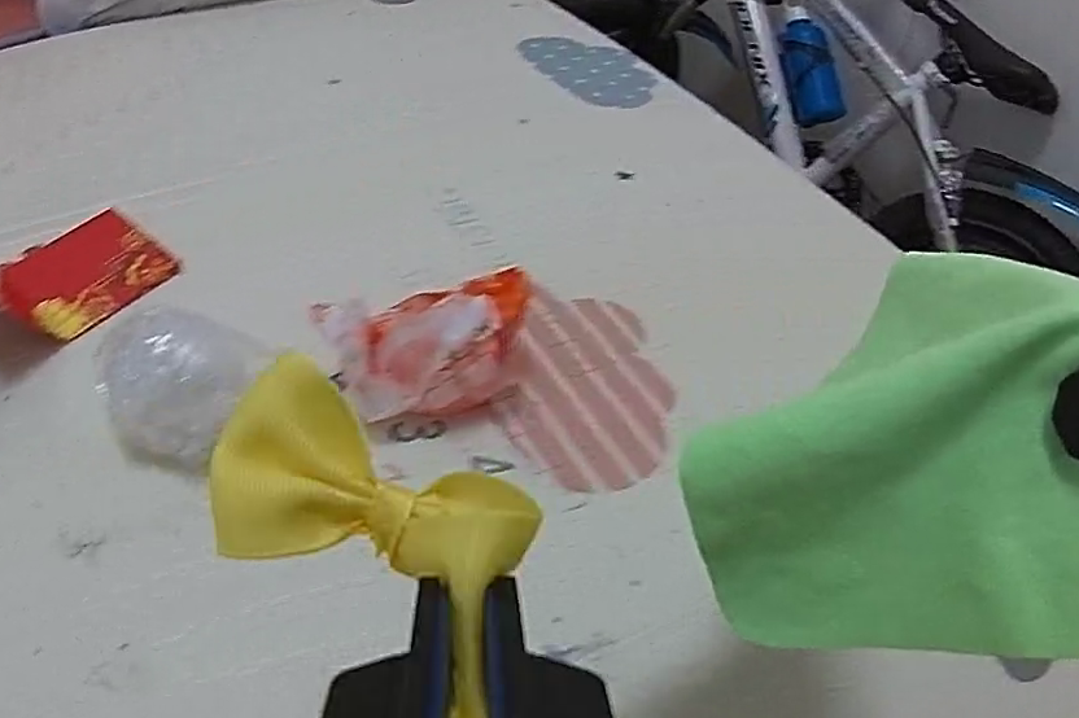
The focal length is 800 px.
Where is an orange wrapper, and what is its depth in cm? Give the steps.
Position in the image: (451, 337)
Opposite edges: (421, 293), (447, 422)
Span in the image = sqrt((447 - 421)**2 + (422 - 293)**2) = 132 px
True span ~ 6.0 cm
Distance = focal length * true span / span in the image = 800 * 6.0 / 132 = 36.4 cm
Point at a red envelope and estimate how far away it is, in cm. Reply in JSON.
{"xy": [75, 279], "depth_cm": 42.0}
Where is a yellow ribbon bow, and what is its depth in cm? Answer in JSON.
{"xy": [335, 486], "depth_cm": 12.8}
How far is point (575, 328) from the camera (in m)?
0.42
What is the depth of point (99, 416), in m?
0.36
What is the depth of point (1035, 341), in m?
0.12
